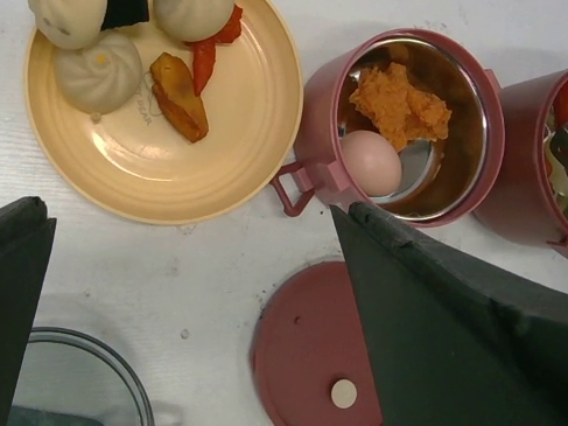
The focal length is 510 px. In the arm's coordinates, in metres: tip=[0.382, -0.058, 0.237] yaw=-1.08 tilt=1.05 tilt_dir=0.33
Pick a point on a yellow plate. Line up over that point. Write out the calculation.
Yellow plate: at (162, 180)
Where the gripper would land: (127, 215)
Error right in the picture ~ 0.028 m
Error up in the picture ~ 0.026 m
Picture right, in the arm's axes = (cos(yaw), sin(yaw)) = (cos(-1.08), sin(-1.08)) = (0.471, -0.882)
Picture up, in the arm's axes = (-sin(yaw), cos(yaw)) = (0.882, 0.471)
Move = error right * picture right + error up * picture up = 0.028 * (0.471, -0.882) + 0.026 * (0.882, 0.471) = (0.036, -0.012) m
New position = tip + move = (0.382, -0.058) + (0.036, -0.012) = (0.418, -0.070) m
Distance to move = sqrt(0.036**2 + (-0.012)**2) = 0.038 m
Lined up before moving (within 0.02 m)? 0.038 >= 0.02, so no
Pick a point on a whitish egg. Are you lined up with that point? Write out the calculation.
Whitish egg: at (371, 160)
Where the gripper would land: (127, 215)
Error right in the picture ~ 0.176 m
Error up in the picture ~ 0.042 m
Picture right, in the arm's axes = (cos(yaw), sin(yaw)) = (cos(-1.08), sin(-1.08)) = (0.471, -0.882)
Picture up, in the arm's axes = (-sin(yaw), cos(yaw)) = (0.882, 0.471)
Move = error right * picture right + error up * picture up = 0.176 * (0.471, -0.882) + 0.042 * (0.882, 0.471) = (0.120, -0.135) m
New position = tip + move = (0.382, -0.058) + (0.120, -0.135) = (0.502, -0.193) m
Distance to move = sqrt(0.120**2 + (-0.135)**2) = 0.181 m
Lined up (within 0.02 m)? 0.181 >= 0.02, so no
